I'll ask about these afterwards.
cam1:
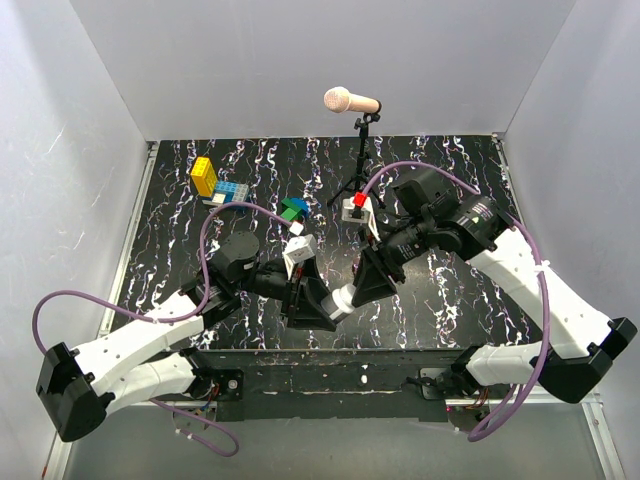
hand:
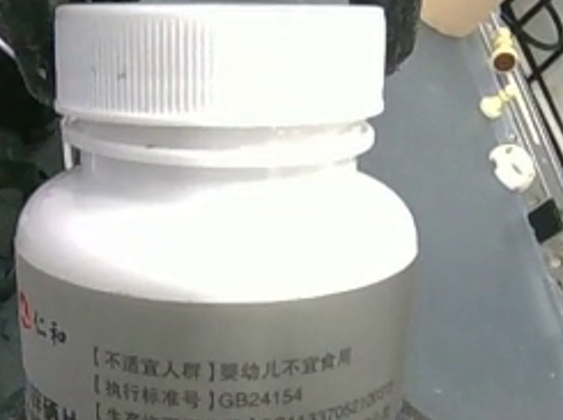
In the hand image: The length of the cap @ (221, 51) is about 3.6 centimetres.
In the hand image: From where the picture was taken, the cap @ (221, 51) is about 9.0 centimetres away.
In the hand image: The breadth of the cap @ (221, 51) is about 1.2 centimetres.
